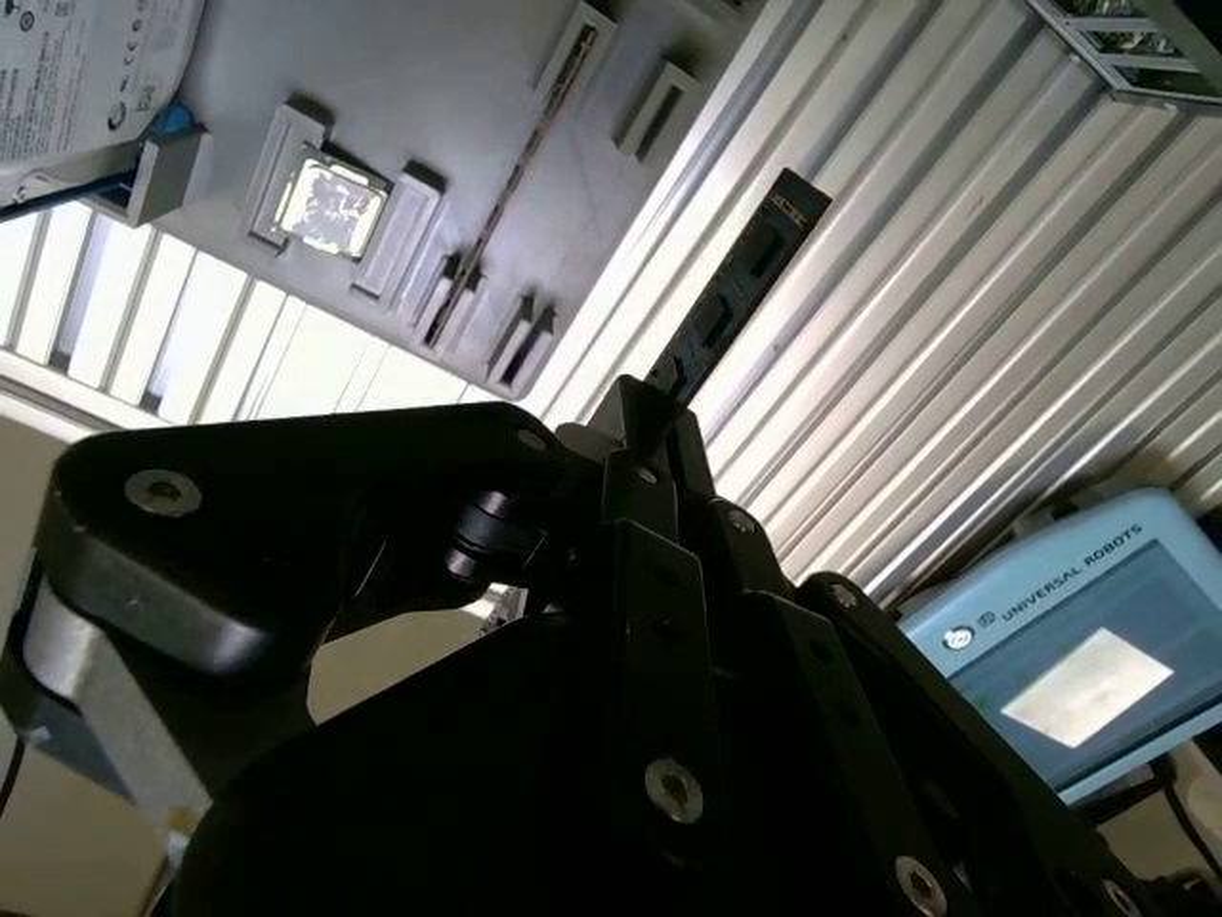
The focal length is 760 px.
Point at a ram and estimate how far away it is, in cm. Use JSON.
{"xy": [741, 277], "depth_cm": 13.8}
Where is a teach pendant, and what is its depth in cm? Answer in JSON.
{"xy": [1070, 660], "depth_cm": 41.9}
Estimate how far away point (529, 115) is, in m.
0.289
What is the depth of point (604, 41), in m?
0.260
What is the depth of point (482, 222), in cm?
30.8
